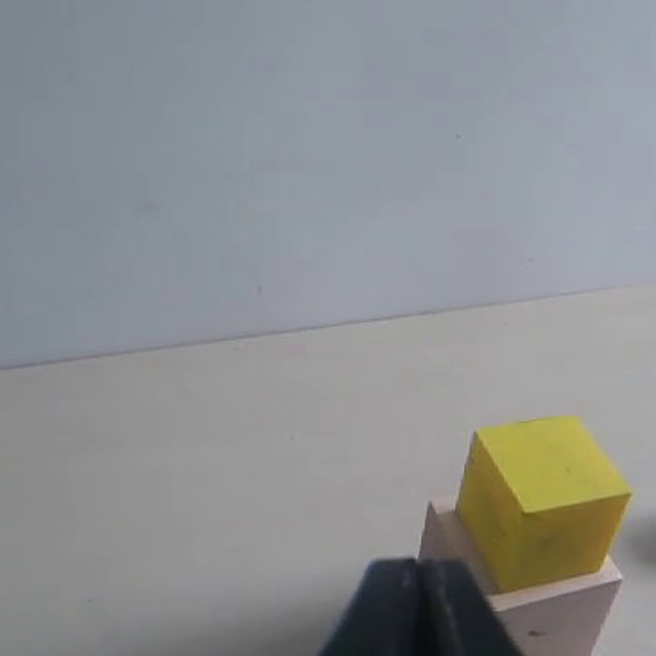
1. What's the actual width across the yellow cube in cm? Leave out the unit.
8.9
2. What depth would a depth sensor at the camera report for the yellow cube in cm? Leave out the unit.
41.7
